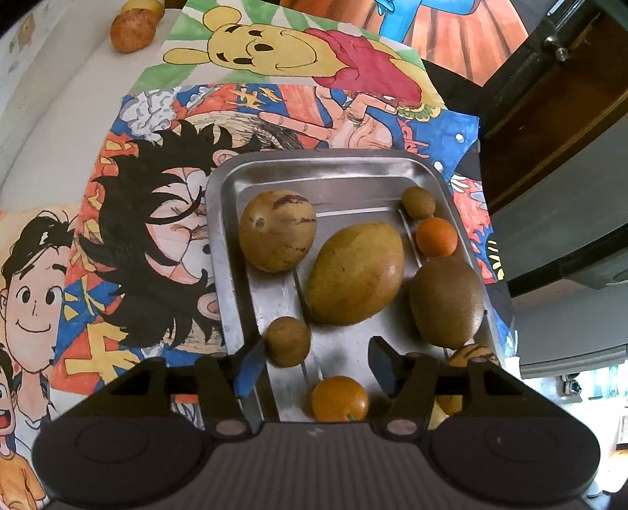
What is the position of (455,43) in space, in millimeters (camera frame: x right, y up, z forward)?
(342, 563, 485)

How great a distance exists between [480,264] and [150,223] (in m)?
0.272

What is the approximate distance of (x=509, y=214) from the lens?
0.694m

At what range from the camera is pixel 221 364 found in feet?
0.328

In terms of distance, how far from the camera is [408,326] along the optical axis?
200mm

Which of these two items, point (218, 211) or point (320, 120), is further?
point (320, 120)

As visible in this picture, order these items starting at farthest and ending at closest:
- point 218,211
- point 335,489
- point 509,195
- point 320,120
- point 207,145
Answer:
point 509,195
point 320,120
point 207,145
point 218,211
point 335,489

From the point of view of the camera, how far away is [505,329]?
22.2 cm

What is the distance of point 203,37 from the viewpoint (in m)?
0.253

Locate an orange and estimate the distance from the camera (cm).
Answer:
(339,397), 14.3 cm

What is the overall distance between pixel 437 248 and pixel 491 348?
9.5 cm

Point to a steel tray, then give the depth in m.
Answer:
(314, 158), 0.212 m

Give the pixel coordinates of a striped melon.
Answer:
(276, 230)

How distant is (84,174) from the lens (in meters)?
0.169

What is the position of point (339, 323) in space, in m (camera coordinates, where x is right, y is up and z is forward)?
(0.013, -0.030, 0.170)

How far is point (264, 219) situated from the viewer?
0.158 m

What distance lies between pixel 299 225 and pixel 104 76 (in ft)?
0.983

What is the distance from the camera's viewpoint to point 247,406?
146 millimetres

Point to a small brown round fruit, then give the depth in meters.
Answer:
(287, 341), 0.154 meters

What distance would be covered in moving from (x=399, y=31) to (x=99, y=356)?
0.770 meters

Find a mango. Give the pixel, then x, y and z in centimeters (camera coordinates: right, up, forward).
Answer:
(355, 272), at (2.0, 0.0, 15.3)

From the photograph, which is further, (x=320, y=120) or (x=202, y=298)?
(x=320, y=120)

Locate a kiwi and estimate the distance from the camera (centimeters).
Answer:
(448, 302), 16.8 centimeters
